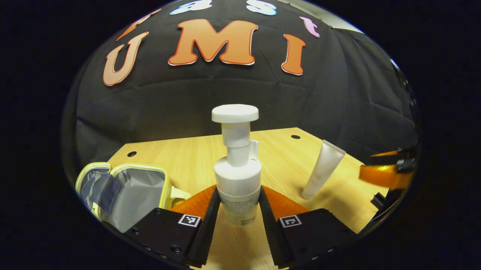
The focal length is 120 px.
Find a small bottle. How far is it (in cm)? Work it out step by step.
Pixel: (238, 168)
Edge pixels: (214, 166), (260, 164)
Apparent size = sqrt((260 - 214)^2 + (166 - 164)^2) = 46 px
Physical size ≈ 4.2 cm
Distance from the camera = focal length * physical size / apparent size = 120 * 4.2 / 46 = 11.0 cm
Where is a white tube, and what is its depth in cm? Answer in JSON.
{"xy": [331, 154], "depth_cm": 18.3}
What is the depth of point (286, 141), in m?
0.59
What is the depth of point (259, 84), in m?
0.54
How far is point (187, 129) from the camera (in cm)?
57.4
